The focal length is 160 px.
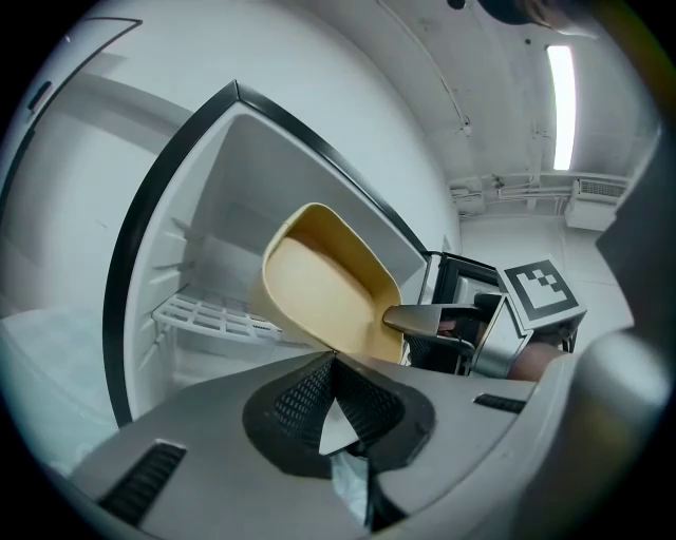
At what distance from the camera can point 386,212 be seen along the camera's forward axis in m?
0.207

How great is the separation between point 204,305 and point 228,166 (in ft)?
0.598

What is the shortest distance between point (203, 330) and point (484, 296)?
26.1cm

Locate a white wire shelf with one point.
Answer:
(211, 314)

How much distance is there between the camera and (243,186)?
19.4cm

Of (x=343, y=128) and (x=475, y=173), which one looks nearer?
(x=343, y=128)

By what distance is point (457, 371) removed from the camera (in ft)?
0.363

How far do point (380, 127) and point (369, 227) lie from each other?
1.202m

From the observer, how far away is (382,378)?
0.068 m

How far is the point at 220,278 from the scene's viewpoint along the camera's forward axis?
0.259 meters

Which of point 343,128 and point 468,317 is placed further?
point 343,128

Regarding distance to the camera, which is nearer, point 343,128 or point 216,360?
point 216,360

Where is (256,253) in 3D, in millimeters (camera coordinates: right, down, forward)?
(-166, -33, 299)

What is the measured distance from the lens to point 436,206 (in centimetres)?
159.0

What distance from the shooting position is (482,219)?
2151mm

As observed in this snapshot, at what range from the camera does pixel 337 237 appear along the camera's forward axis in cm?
15.5

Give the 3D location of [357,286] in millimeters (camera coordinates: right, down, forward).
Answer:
(21, 18, 178)

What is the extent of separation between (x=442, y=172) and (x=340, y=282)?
248.9cm
